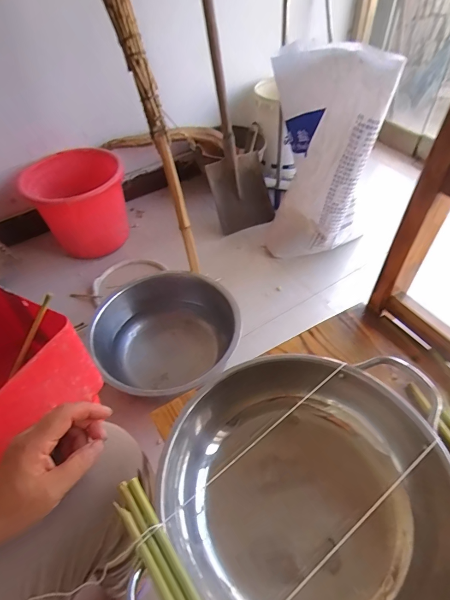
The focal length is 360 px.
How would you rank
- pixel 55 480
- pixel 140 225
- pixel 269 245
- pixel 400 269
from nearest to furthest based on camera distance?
pixel 55 480 → pixel 400 269 → pixel 269 245 → pixel 140 225

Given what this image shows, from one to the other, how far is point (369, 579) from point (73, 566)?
0.924ft

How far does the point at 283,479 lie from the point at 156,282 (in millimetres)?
725

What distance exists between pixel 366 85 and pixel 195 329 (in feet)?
2.548

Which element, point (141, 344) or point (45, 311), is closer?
point (45, 311)

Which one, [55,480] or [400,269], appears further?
[400,269]

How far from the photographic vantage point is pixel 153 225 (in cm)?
143.9

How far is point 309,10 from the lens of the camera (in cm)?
162.5

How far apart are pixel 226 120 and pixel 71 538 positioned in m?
1.236

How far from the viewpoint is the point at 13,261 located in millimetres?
1243

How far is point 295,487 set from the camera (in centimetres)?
39.5

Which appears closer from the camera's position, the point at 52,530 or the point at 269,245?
the point at 52,530

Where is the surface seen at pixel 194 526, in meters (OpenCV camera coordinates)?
(-0.029, 0.221, 0.352)

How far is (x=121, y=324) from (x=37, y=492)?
2.421ft

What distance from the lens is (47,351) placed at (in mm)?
486

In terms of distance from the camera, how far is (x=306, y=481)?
39.8 cm

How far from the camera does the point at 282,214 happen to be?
1234 millimetres

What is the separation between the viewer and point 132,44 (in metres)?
0.851

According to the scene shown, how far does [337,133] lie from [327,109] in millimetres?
72

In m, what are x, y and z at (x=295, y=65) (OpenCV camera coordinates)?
(0.194, -0.645, 0.992)

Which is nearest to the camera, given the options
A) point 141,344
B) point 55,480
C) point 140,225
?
point 55,480

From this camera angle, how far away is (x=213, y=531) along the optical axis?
14.24 inches

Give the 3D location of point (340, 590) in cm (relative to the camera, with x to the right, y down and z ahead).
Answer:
(10.5, 26.4, 32.8)
